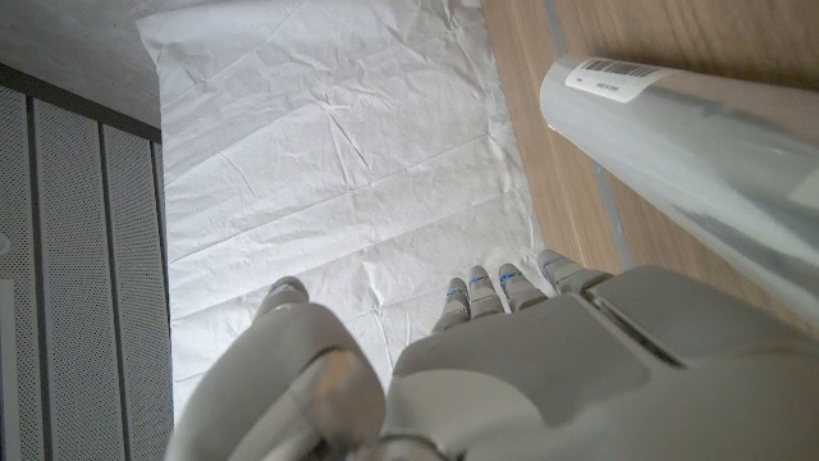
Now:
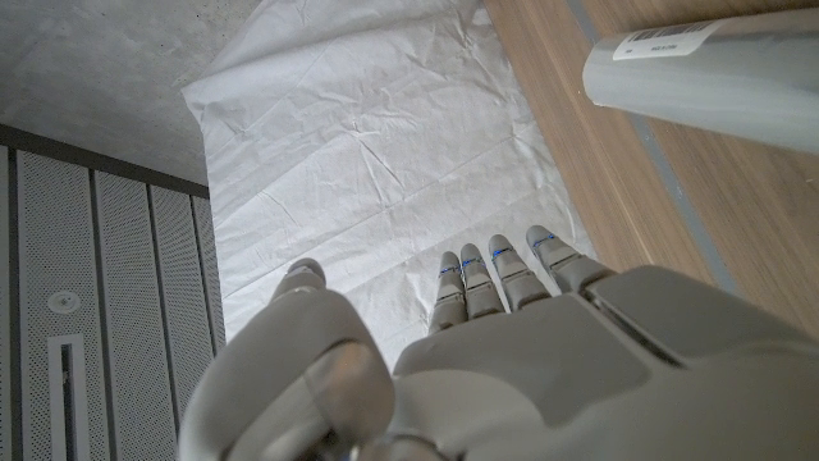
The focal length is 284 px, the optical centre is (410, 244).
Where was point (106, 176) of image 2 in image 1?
[48, 107]
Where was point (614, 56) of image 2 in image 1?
[567, 82]
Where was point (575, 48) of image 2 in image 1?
[547, 55]
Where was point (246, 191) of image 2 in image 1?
[202, 150]
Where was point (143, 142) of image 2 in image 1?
[95, 75]
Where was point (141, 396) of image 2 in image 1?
[81, 351]
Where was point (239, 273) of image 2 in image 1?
[189, 238]
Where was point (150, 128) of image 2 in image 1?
[102, 60]
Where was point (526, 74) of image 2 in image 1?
[506, 71]
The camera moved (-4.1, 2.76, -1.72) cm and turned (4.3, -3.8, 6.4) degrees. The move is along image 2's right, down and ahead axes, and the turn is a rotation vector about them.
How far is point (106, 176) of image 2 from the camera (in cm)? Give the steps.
In image 1: (48, 107)
Lens distortion: small, but non-square pixels can throw off triangulation
Depth by eye ≈ 123.6 cm
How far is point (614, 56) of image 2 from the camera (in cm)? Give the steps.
In image 1: (567, 82)
Lens distortion: small, but non-square pixels can throw off triangulation
Depth by eye ≈ 19.7 cm
